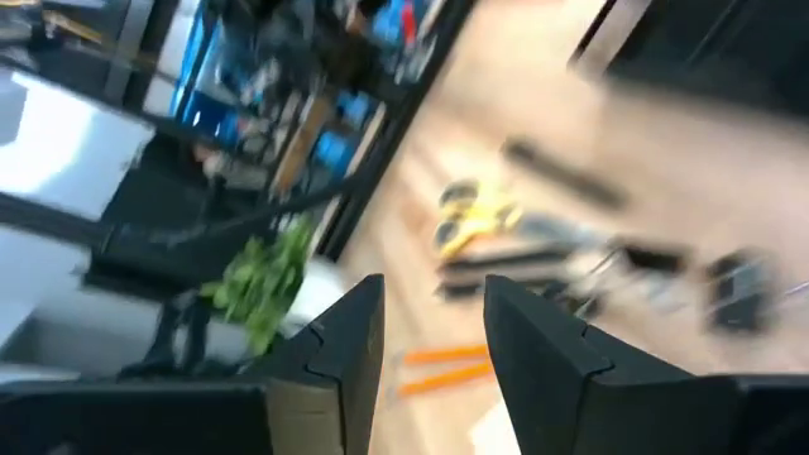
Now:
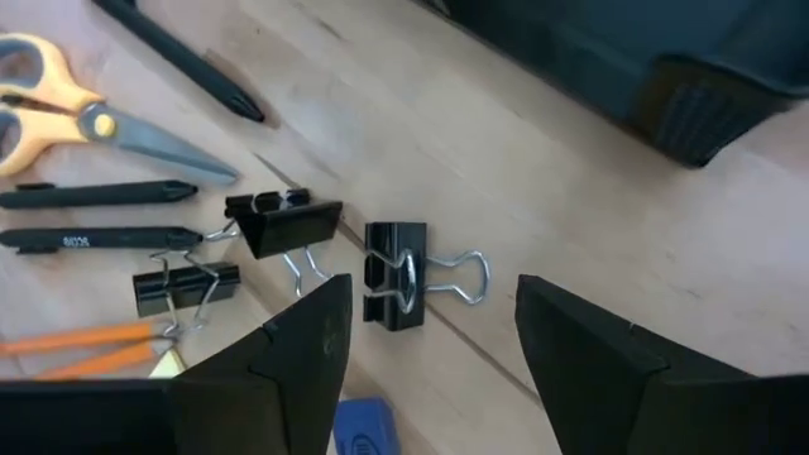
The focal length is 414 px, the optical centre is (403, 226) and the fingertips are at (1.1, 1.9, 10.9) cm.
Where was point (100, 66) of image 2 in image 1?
[510, 188]
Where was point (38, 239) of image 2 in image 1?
[460, 290]
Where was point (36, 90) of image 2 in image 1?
[471, 207]
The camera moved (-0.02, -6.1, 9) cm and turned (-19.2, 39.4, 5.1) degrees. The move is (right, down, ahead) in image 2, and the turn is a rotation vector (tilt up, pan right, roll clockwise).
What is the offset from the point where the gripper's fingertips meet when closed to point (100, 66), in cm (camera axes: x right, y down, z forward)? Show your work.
In image 1: (510, 188)
Lens distortion: small
Corrected for the turn = (510, 188) rotated by (19.2, -39.4, -5.1) degrees = (191, 26)
Parallax in x = 191 − 100 = 91 px
Pixels from centre = 191 − 403 = -212 px
Depth = (focal length × move right − pixels from centre × move ahead) ÷ parallax = (414 × (-0.02) − (-212) × 9) ÷ 91 = (-8.28 − (-1908)) ÷ 91 = 1899.72 ÷ 91 = 20.9 cm
Right of the camera ≈ -15.5 cm
Down from the camera ≈ -8.2 cm
From the fingertips = (right, down, depth) − fingertips = (-15.5, -8.2, 20.9) − (1.1, 1.9, 10.9) = (-16.6, -10.1, 10.0) cm
Would the fingertips close on that exact spot? no
